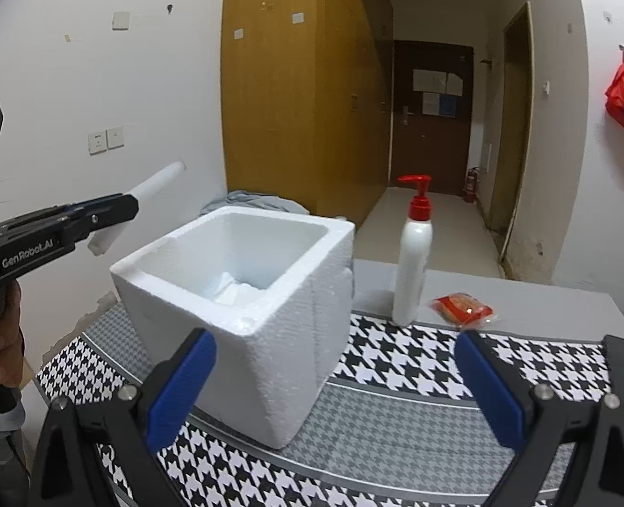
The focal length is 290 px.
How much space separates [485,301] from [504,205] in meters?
2.499

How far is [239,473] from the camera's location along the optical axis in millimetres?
200

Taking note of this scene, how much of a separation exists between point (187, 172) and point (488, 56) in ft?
11.540

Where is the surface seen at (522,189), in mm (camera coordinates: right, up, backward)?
(1451, 441, -1561)

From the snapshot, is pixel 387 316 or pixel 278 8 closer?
pixel 387 316

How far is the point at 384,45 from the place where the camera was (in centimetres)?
243.1

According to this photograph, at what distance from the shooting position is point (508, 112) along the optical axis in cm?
189.4

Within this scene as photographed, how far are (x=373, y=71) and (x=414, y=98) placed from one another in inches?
48.82

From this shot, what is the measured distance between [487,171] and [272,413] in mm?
3292

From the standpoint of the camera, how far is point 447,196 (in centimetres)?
343.2

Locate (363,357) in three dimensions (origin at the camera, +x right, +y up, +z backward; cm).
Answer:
(6.2, -12.8, -33.0)

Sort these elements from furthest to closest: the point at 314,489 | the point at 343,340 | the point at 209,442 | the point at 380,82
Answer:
the point at 380,82 → the point at 343,340 → the point at 209,442 → the point at 314,489

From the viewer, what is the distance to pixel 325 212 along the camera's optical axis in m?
1.651

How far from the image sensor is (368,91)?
2.125m

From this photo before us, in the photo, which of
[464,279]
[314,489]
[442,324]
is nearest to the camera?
[314,489]

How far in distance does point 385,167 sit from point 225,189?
2339mm

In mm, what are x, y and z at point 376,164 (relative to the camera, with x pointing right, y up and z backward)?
(663, 925, -2830)

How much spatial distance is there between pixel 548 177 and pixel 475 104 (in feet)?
7.707

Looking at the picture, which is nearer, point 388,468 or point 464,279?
point 388,468

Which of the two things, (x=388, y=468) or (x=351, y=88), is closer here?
(x=388, y=468)

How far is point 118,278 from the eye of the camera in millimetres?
205

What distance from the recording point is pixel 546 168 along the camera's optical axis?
3.816 feet

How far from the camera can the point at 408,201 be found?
3.229 m
